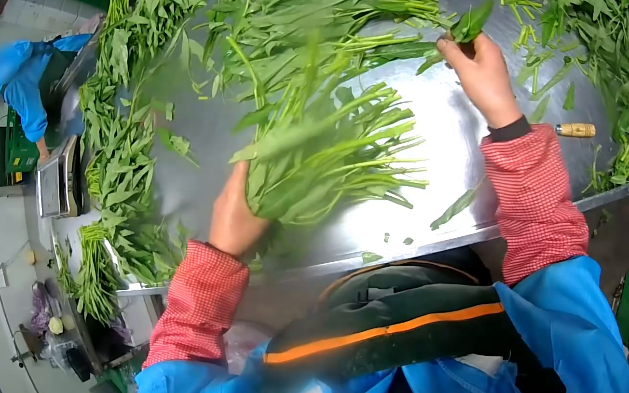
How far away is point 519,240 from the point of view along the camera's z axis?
10.91 inches

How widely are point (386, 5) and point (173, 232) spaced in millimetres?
745

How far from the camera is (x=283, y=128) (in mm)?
347

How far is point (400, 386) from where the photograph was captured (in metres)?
0.182

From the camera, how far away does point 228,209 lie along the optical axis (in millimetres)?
391

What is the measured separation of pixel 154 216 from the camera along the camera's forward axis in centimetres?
78.1

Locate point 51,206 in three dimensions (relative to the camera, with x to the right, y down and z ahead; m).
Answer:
(-1.167, 0.027, 0.922)

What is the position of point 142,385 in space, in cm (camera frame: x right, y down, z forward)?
(-22.9, 24.5, 28.1)

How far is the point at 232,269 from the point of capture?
0.375 m

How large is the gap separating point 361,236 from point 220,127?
0.402 metres

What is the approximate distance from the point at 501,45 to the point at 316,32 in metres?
0.364

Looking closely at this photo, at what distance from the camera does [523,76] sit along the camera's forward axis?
41.7cm

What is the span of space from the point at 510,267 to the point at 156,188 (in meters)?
0.855

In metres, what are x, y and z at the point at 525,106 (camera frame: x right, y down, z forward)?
(0.383, -0.169, 0.424)

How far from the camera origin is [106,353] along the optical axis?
4.784 ft

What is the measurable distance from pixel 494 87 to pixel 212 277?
1.326 ft

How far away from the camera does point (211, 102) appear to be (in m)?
0.668

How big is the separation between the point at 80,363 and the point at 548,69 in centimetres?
240.3

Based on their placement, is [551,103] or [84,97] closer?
[551,103]
